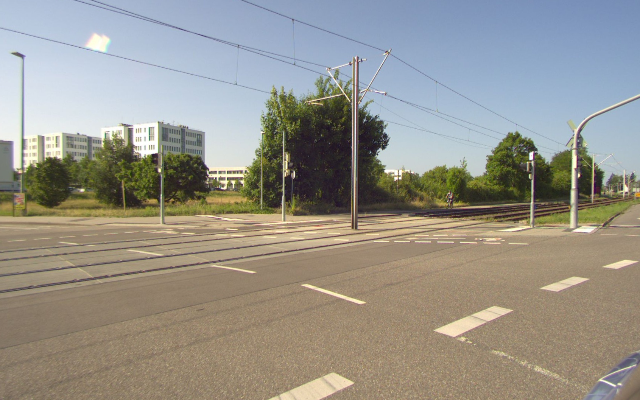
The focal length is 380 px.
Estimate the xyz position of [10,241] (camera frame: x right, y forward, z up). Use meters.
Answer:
(-9.74, 11.58, -1.25)

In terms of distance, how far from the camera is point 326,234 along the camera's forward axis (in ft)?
46.4

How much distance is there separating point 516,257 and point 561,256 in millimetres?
1112

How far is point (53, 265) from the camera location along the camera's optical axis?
8.07 meters

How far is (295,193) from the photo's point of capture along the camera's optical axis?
27758 millimetres

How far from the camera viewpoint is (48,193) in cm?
6079

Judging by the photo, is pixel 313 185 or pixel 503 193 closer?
pixel 313 185

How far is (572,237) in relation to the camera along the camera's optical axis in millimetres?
13008

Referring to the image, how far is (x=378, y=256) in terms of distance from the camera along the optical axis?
921 cm

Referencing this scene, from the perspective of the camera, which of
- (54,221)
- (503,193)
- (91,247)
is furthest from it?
(503,193)

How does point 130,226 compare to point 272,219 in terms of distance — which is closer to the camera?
point 130,226

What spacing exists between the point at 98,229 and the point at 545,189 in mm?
81910

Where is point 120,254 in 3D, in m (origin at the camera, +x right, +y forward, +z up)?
(-5.12, 9.51, -1.35)

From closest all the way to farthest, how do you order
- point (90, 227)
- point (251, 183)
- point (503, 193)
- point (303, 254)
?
point (303, 254), point (90, 227), point (251, 183), point (503, 193)

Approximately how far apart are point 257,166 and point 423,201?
2020 centimetres

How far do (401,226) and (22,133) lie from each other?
20.9m

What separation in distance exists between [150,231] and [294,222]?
6.78 meters

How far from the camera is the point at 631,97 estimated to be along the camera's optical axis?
52.0 feet

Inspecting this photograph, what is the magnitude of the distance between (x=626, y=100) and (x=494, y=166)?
152ft

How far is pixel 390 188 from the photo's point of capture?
3958 centimetres

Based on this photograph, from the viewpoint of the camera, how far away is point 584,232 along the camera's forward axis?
14397 millimetres

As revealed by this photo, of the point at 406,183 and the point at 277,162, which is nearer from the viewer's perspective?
the point at 277,162

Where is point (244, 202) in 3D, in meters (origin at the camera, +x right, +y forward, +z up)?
(-5.52, 27.40, -0.15)
